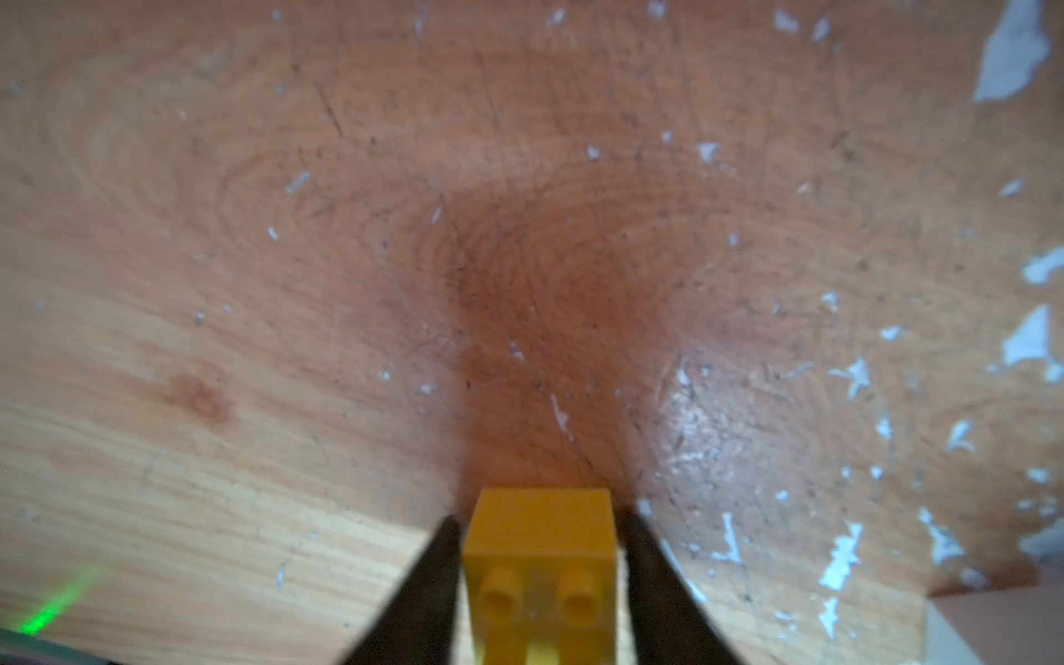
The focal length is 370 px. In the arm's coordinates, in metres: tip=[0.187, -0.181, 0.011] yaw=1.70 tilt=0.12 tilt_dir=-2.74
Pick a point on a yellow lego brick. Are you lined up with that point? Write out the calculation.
Yellow lego brick: at (542, 535)
Where the gripper would land: (539, 533)
Error right in the image ≈ 0.001 m
Error up in the image ≈ 0.013 m
Image right, in the arm's axes = (cos(yaw), sin(yaw)) = (cos(1.70), sin(1.70)) = (-0.129, 0.992)
Image up, in the arm's axes = (-sin(yaw), cos(yaw)) = (-0.992, -0.129)
Move = error right · image right + error up · image up = 0.001 · (-0.129, 0.992) + 0.013 · (-0.992, -0.129) = (-0.013, -0.001) m
Target = tip + move = (0.187, -0.181) + (-0.013, -0.001) = (0.174, -0.182) m
Length of the move = √((-0.013)² + (-0.001)²) = 0.013 m
Lined up (within 0.02 m)? 0.013 < 0.02, so yes
